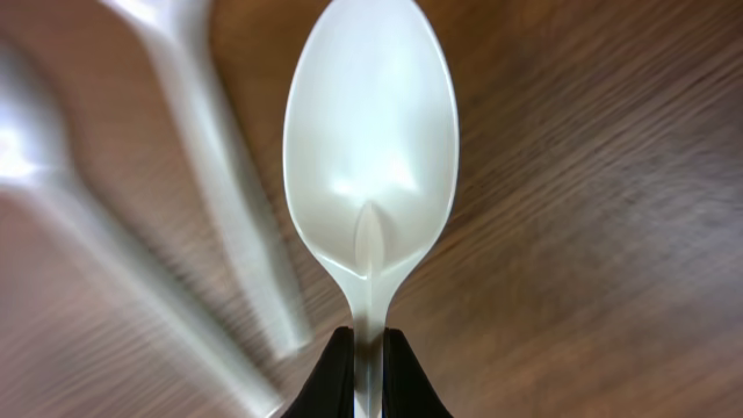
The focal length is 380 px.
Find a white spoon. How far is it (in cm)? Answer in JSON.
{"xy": [369, 125], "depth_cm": 10.8}
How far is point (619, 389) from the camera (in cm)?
12.1
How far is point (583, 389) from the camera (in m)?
0.122
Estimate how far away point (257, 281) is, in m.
0.122
